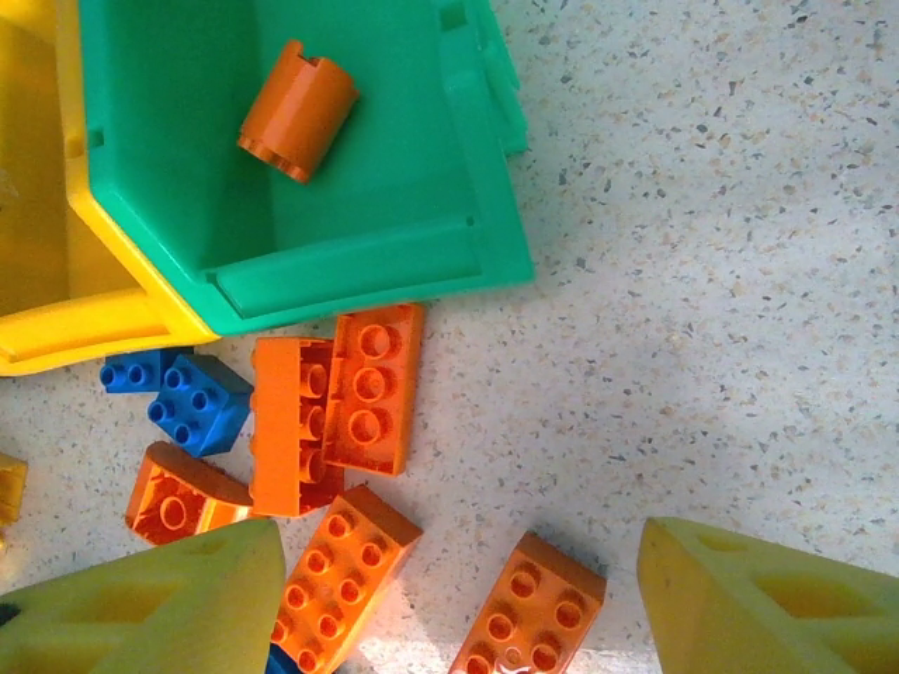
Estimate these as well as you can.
Operator: Checking: how far is the orange lego at (357, 551) from my camera right now?
Robot: 19 cm
Operator: By how much, and which way, is the orange lego at (357, 551) off to the side of the gripper?
Robot: left: 3 cm
